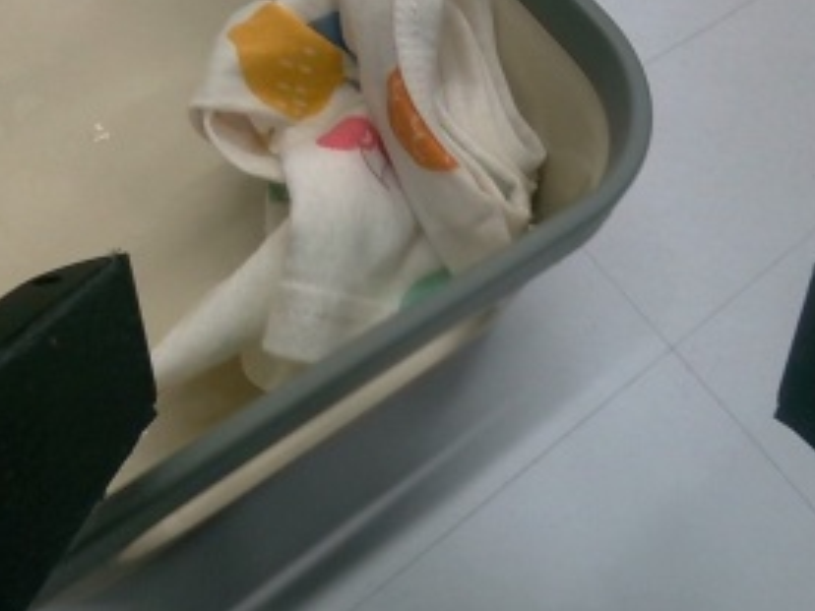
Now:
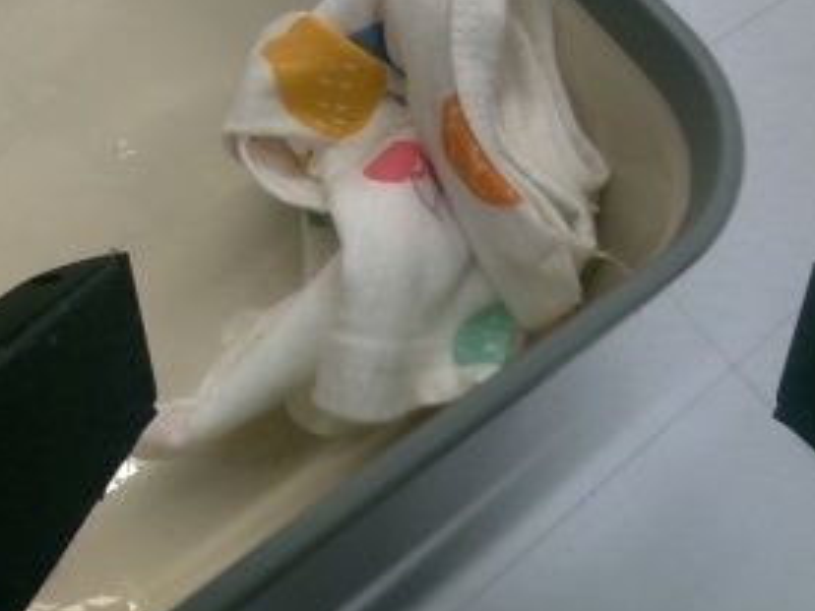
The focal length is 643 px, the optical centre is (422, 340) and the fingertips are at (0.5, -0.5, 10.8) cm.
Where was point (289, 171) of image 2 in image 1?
[252, 148]
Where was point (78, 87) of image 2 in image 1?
[58, 75]
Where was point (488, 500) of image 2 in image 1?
[434, 466]
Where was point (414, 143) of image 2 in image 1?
[365, 118]
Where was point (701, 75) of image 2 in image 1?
[619, 59]
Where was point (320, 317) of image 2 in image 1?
[272, 272]
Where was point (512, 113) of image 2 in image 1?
[456, 95]
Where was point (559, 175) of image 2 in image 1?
[498, 151]
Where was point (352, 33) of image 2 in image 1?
[311, 21]
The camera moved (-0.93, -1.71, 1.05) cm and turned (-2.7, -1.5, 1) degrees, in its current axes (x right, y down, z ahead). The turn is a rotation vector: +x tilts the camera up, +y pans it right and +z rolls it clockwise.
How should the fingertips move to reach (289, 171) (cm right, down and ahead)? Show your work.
Same point in image 1: (252, 148)
Lens distortion: small
With the camera's turn undone = (252, 148) rotated by (2.7, 1.5, -1) degrees = (264, 119)
Shift in y = 119 - 171 = -52 px
Pixels from centre = 119 - 340 = -221 px
Depth = (focal length * move down - pixels from centre * move ahead) / shift = (643 * (-1.71) - (-221) * 1.05) / (-52) = (-1099.53 - (-232.05)) / (-52) = -867.48 / (-52) = 16.7 cm
Right of the camera = (x - centre x) * depth / focal length = (289 - 422) * 16.7 / 643 = -3.5 cm
Down from the camera = (y - centre y) * depth / focal length = (171 - 340) * 16.7 / 643 = -4.4 cm
Offset = (right, down, depth) - fingertips = (-3.5, -4.4, 16.7) - (0.5, -0.5, 10.8) = (-4.0, -3.9, 5.9) cm
Between the fingers? no
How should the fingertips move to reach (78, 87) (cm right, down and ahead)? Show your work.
Same point in image 1: (58, 75)
Lens distortion: small
With the camera's turn undone = (58, 75) rotated by (2.7, 1.5, -1) degrees = (68, 49)
Shift in y = 49 - 87 = -38 px
Pixels from centre = 49 - 340 = -291 px
Depth = (focal length * move down - pixels from centre * move ahead) / shift = (643 * (-1.71) - (-291) * 1.05) / (-38) = (-1099.53 - (-305.55)) / (-38) = -793.98 / (-38) = 20.9 cm
Right of the camera = (x - centre x) * depth / focal length = (78 - 422) * 20.9 / 643 = -11.2 cm
Down from the camera = (y - centre y) * depth / focal length = (87 - 340) * 20.9 / 643 = -8.2 cm
Offset = (right, down, depth) - fingertips = (-11.2, -8.2, 20.9) - (0.5, -0.5, 10.8) = (-11.7, -7.7, 10.1) cm
Between the fingers? no
